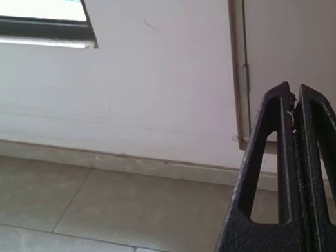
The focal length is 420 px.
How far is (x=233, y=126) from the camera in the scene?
1.318 m

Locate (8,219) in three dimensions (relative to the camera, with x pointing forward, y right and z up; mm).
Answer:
(1602, -533, -321)

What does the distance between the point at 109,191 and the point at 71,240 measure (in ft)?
0.685

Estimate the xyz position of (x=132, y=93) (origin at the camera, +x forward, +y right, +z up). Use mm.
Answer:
(1369, -104, 103)

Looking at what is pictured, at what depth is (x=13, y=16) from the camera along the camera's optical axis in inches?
55.89

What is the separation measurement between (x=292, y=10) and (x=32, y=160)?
1.211m

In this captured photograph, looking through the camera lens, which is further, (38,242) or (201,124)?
(38,242)

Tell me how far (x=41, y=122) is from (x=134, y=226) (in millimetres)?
512

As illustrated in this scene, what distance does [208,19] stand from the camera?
1087 mm

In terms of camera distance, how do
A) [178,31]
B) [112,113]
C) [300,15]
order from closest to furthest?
[300,15]
[178,31]
[112,113]

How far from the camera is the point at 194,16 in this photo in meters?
1.095

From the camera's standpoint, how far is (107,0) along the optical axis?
115.5 cm

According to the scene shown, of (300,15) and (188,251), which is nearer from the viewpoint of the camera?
(300,15)

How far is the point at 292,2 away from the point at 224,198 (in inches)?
28.76

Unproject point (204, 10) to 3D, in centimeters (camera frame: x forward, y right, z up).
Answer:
(107.2, 9.5, 29.8)

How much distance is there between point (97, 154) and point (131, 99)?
0.346 meters

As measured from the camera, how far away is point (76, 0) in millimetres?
1295

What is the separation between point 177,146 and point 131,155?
8.05 inches

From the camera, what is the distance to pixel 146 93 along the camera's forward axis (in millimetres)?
1349

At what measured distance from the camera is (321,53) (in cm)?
106.5

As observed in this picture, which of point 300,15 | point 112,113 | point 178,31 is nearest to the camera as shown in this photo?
point 300,15

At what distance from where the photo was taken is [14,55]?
143.2cm
